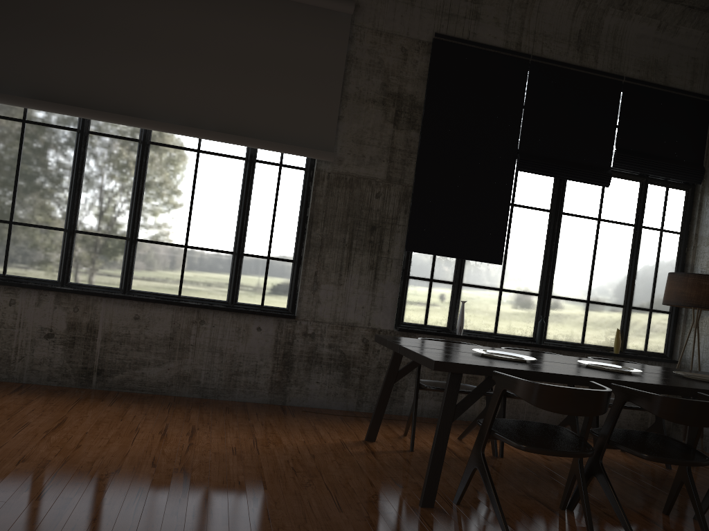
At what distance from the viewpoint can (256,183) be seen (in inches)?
265

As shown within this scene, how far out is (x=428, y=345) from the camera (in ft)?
17.3

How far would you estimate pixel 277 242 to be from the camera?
681cm

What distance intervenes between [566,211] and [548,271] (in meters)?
0.79

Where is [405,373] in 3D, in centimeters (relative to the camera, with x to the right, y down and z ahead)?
(47, 81, 568)

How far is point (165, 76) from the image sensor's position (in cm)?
637

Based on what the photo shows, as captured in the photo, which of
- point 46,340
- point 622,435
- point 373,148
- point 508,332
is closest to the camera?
point 622,435

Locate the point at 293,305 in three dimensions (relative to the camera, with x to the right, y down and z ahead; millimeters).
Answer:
(-675, 231, 6834)

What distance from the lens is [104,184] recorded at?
6399mm

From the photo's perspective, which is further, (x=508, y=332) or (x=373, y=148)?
(x=508, y=332)

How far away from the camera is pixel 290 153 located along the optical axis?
657 centimetres

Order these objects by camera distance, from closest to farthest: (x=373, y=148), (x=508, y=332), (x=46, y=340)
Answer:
(x=46, y=340), (x=373, y=148), (x=508, y=332)

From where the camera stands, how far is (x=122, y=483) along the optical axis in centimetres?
387

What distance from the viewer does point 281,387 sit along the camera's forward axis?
6.77 meters

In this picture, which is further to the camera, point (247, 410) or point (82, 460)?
point (247, 410)

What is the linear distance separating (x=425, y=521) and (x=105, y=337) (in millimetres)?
4011

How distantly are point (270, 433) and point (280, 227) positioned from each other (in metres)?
2.37

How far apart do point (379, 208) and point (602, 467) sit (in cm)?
371

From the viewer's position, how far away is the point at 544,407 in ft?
12.4

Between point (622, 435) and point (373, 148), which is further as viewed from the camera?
point (373, 148)

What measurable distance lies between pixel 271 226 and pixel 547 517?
13.4 ft

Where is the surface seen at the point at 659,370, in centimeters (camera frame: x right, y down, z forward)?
(289, 81, 581)

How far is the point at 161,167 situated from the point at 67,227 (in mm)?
1133
